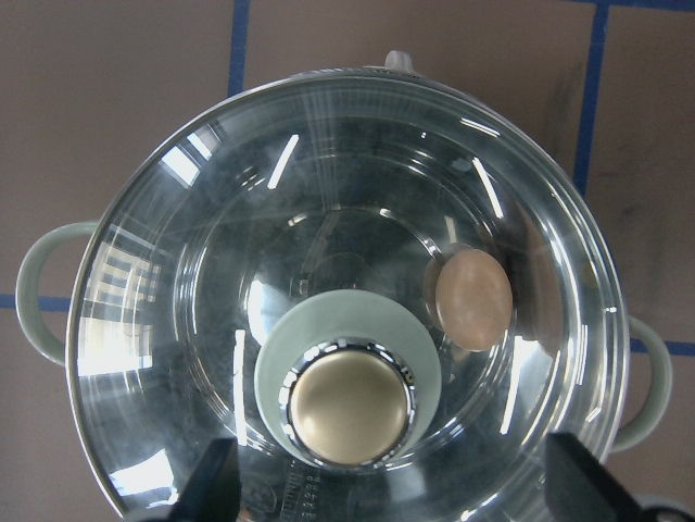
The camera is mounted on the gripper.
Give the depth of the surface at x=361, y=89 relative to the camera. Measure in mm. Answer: 210 mm from the camera.
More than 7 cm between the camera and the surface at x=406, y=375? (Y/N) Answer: Y
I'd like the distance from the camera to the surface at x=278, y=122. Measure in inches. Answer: The surface at x=278, y=122 sits about 8.6 in away.
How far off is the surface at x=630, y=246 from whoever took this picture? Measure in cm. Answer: I'd estimate 34.8 cm.
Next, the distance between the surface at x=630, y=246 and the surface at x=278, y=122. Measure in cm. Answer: Somewhere around 26.5 cm.
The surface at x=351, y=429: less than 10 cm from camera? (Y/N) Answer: N
